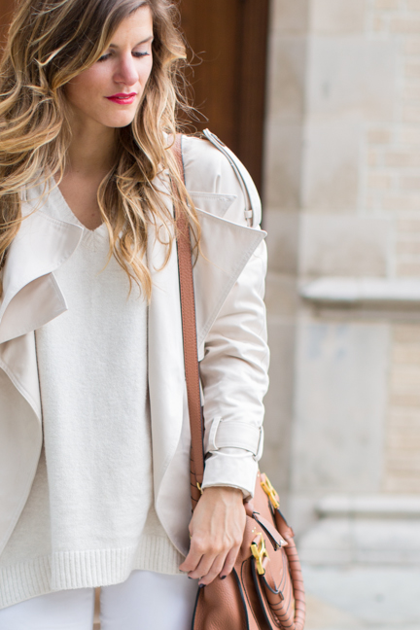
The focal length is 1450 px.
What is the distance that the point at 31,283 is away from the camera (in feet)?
7.11

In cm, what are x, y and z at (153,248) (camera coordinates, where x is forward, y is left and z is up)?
(222, 9, 10)

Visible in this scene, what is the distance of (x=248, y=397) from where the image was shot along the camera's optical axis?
90.1 inches

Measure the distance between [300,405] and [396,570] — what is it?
750mm

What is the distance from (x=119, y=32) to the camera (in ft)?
7.05

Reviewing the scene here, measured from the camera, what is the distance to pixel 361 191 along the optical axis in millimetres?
5757

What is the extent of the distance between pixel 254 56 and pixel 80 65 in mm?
3823

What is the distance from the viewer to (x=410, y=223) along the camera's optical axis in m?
5.79

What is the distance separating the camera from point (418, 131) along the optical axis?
5.78m

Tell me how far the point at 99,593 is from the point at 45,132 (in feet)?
2.41

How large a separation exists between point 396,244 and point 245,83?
0.89m

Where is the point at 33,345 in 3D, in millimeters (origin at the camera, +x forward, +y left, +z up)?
(2190, 267, -46)

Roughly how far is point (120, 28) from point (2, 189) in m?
0.29

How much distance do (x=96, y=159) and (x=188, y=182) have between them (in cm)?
15

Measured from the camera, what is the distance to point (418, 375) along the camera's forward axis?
19.2 ft

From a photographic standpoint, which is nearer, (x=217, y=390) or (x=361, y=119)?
(x=217, y=390)

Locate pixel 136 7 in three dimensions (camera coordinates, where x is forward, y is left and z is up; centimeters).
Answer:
(216, 11, 44)

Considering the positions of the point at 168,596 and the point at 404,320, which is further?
the point at 404,320

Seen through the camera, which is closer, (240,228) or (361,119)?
(240,228)

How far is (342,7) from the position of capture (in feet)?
18.7

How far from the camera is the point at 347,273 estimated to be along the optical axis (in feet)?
18.9
